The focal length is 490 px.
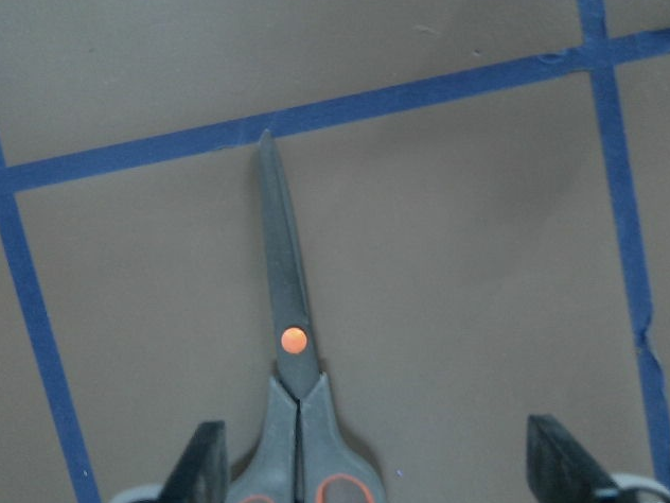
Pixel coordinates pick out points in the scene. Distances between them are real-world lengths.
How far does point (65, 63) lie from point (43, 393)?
0.13 m

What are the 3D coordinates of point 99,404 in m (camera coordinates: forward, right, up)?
(0.202, -0.097, -0.063)

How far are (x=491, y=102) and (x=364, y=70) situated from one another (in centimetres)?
5.1

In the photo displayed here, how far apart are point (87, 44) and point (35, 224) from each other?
0.239ft

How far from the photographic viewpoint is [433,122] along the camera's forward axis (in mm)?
191

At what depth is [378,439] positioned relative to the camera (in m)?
0.20

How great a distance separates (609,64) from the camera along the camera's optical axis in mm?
189

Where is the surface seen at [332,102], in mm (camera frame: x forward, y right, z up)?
(190, -1, 57)

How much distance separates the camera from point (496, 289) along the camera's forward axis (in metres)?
0.20

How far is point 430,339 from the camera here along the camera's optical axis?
0.20 metres

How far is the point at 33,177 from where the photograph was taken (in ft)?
0.63

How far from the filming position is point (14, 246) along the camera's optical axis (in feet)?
0.64

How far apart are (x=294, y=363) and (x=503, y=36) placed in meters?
0.15

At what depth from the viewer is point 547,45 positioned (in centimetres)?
18.8

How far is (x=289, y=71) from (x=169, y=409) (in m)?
0.14

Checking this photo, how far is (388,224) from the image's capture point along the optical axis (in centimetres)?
19.5

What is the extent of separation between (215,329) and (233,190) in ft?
0.18

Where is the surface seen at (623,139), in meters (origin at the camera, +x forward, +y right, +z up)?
(0.191, 0.113, 0.044)
